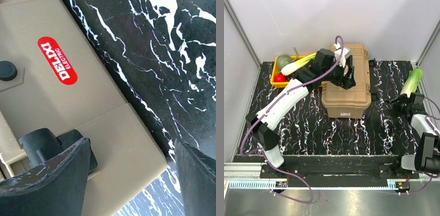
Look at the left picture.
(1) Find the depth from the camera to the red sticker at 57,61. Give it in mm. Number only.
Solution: 286
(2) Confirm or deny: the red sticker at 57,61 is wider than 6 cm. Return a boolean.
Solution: false
